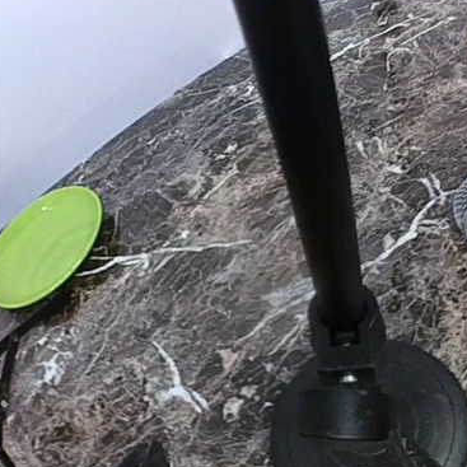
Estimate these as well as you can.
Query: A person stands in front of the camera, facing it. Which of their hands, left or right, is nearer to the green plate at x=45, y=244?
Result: Right
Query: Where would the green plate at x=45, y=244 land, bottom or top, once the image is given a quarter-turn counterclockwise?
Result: Bottom
